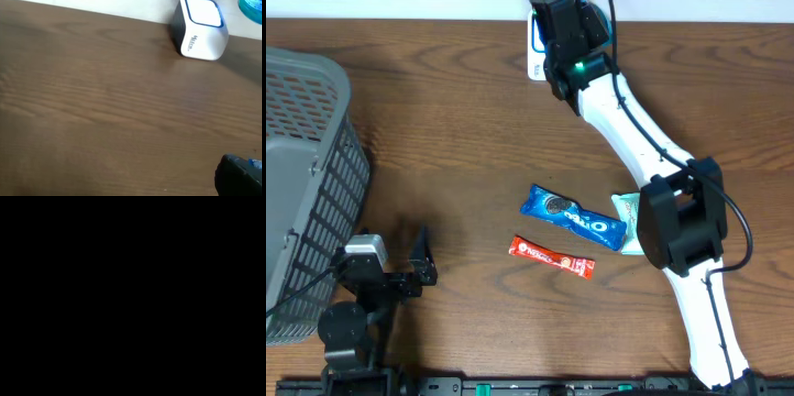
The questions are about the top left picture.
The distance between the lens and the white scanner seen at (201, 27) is 46.7 centimeters.
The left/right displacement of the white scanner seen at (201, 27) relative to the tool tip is 19.6 centimeters to the right.
